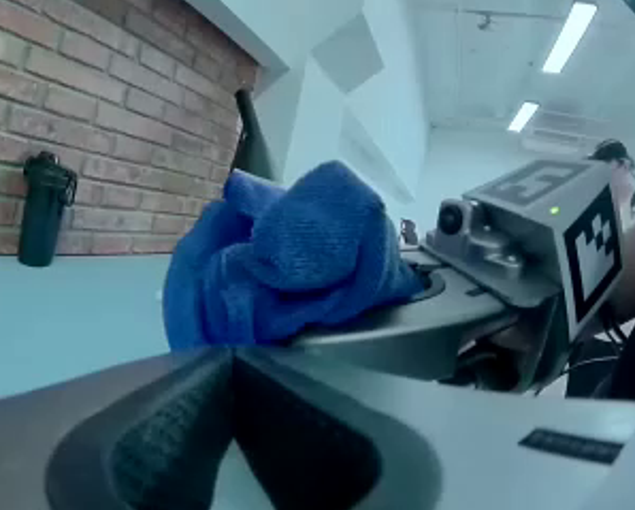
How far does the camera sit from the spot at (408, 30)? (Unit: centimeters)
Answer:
261.4
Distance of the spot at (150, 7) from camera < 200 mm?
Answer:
Nope.
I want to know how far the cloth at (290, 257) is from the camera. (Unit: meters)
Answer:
0.120
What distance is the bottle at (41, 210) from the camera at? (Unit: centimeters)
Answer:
43.5
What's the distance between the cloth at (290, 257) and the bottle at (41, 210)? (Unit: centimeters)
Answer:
57.2
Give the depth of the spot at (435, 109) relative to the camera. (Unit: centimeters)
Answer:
474.7
